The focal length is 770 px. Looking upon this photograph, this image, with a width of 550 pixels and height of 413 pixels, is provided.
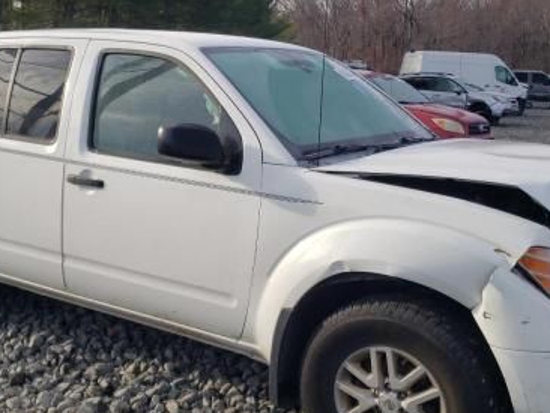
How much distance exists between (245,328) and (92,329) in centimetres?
163

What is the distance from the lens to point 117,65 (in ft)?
13.2

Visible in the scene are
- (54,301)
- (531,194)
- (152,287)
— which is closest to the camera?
(531,194)

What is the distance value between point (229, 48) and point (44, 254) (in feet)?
4.89

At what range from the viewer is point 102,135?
3.95 m

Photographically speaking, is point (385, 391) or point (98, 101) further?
point (98, 101)

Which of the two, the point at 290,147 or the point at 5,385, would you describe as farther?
the point at 5,385

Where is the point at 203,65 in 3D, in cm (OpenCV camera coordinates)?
(-34, -68, 370)

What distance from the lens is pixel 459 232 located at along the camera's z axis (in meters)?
2.96

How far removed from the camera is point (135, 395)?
3.91m

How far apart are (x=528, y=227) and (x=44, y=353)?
9.46 feet

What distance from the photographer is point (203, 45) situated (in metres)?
3.85

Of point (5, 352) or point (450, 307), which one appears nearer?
point (450, 307)

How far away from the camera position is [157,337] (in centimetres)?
465

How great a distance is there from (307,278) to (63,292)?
5.27 ft

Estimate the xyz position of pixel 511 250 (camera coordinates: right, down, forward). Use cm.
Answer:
(86, 16, 285)

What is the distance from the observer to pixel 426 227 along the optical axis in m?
3.02

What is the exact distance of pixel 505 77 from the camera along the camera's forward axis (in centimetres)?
3105

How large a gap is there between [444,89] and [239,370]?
21651 mm

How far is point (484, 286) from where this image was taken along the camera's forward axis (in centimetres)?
284

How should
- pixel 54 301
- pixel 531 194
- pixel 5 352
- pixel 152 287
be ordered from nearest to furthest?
pixel 531 194 < pixel 152 287 < pixel 5 352 < pixel 54 301

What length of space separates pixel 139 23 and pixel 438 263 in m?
23.2

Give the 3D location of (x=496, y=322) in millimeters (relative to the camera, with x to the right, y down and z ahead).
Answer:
(801, 420, 2820)
